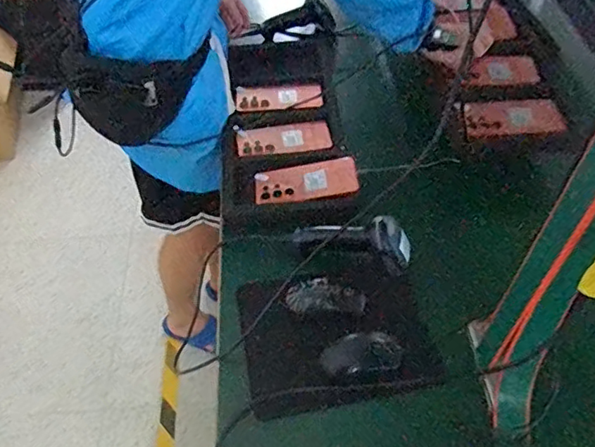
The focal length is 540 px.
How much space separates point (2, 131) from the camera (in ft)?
6.08

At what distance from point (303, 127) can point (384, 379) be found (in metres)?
0.49

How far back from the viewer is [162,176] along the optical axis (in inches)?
38.00

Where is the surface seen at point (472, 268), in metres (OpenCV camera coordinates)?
(0.248, 0.065, 0.777)

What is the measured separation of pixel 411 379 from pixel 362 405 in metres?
0.07

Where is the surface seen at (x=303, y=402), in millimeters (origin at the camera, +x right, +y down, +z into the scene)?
(7, 226, 685)

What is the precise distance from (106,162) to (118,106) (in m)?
0.99

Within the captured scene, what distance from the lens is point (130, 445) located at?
4.292ft

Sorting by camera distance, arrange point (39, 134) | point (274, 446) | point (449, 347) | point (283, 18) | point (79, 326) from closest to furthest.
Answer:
point (274, 446)
point (449, 347)
point (283, 18)
point (79, 326)
point (39, 134)

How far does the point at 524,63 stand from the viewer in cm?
97.0

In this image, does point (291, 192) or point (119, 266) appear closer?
point (291, 192)

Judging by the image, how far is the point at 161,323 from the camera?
1497 millimetres

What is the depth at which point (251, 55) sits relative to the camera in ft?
3.76

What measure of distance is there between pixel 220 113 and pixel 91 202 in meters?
0.96

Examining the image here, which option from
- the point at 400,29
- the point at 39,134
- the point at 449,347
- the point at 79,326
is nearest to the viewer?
the point at 449,347

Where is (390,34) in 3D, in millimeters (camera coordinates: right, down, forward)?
(148, -301, 870)

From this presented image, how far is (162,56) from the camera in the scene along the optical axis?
0.85 m

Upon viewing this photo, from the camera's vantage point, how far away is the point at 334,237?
0.79 metres

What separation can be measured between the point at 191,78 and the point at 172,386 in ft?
2.76

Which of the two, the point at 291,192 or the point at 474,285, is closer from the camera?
the point at 474,285

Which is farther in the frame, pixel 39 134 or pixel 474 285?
pixel 39 134

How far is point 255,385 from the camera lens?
69.9 centimetres

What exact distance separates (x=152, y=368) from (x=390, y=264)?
88.1 centimetres
